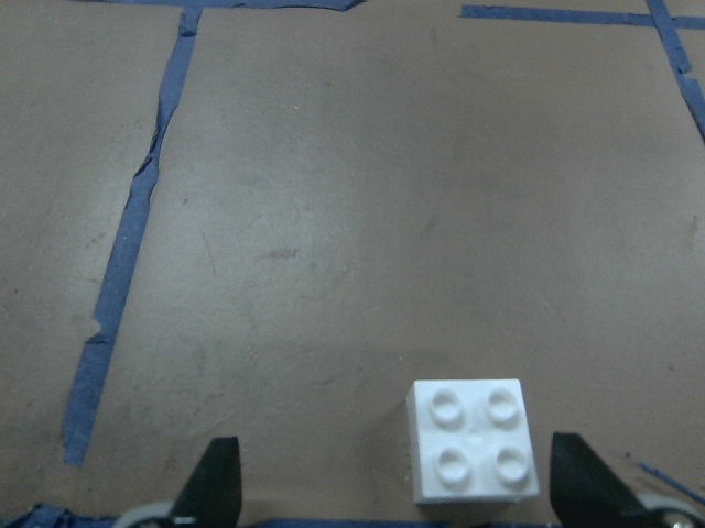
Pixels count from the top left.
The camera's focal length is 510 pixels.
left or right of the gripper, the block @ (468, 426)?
Right.
